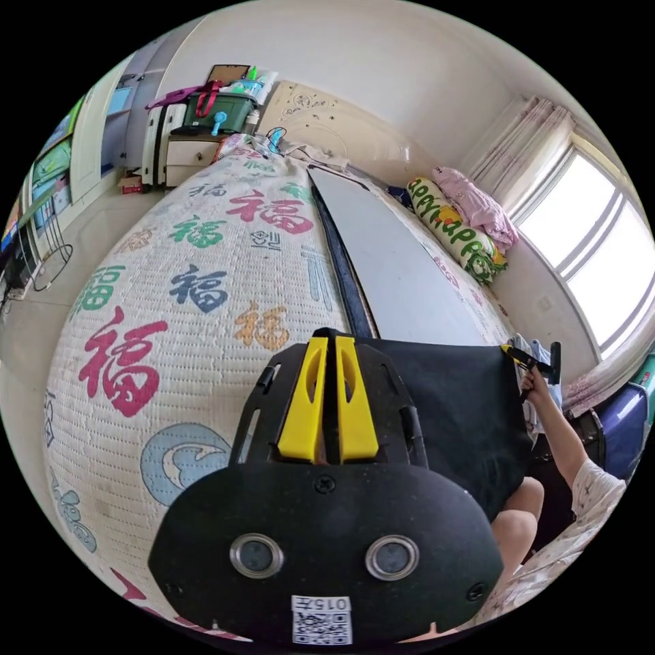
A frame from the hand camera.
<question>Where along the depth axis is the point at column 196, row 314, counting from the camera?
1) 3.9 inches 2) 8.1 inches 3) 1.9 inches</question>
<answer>2)</answer>
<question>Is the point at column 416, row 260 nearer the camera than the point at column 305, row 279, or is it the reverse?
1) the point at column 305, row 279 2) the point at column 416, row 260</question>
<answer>1)</answer>
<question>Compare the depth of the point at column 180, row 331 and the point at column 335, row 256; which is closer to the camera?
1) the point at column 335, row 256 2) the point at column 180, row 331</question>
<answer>2)</answer>
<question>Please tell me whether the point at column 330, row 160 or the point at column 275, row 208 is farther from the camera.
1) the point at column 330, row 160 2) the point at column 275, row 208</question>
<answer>1)</answer>
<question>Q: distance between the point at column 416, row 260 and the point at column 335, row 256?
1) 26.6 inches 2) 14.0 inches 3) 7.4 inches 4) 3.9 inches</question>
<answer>2)</answer>
